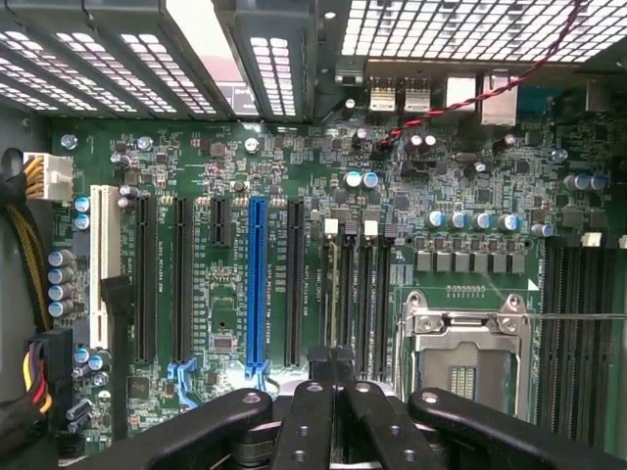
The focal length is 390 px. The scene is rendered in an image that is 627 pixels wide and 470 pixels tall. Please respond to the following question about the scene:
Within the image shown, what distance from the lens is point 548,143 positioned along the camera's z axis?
0.21 meters

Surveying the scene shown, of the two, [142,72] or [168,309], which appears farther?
[168,309]

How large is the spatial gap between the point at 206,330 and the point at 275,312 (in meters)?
0.04

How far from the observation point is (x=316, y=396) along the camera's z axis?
0.339 feet

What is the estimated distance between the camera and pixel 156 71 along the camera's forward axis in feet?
0.48

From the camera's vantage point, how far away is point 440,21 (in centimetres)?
14.4

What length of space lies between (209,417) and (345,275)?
0.13 m

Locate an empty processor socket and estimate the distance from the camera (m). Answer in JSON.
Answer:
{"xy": [468, 352], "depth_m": 0.214}

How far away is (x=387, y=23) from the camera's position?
0.15m

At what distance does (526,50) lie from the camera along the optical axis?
6.47 inches

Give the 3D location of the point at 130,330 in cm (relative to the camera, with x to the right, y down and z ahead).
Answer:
(-10.2, 5.1, 21.6)

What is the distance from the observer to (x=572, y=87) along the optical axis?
0.648 feet

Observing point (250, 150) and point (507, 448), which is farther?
point (250, 150)

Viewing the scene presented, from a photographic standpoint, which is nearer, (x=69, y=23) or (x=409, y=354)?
(x=69, y=23)

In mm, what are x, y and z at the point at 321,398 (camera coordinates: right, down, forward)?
(2, 42, 102)

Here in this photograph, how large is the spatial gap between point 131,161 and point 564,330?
25.9 cm

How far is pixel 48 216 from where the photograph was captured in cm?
20.9

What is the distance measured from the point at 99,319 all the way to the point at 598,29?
259 millimetres
